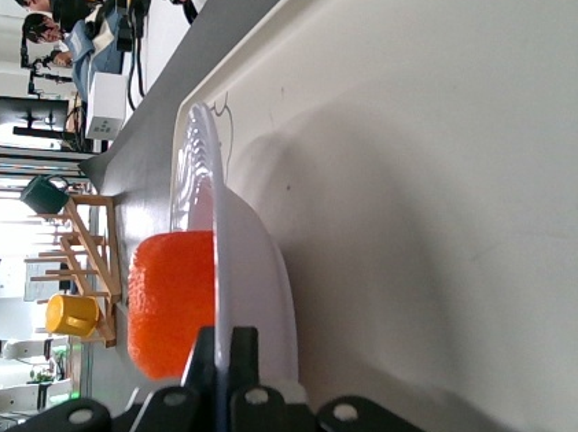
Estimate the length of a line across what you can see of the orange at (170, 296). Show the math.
Real size ≈ 5.2 cm
Opposite edges: (170, 232), (170, 376)
Size in the image = 376 − 232 = 144 px
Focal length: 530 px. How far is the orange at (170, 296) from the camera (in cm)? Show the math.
Distance from the camera = focal length × real size ÷ size in the image = 530 × 5.2 ÷ 144 = 19.1 cm
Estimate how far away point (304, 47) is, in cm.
23.8
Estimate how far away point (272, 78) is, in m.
0.273
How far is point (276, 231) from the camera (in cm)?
25.7
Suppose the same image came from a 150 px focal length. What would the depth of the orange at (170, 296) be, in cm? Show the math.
Distance from the camera = focal length × real size ÷ size in the image = 150 × 5.2 ÷ 144 = 5.4 cm
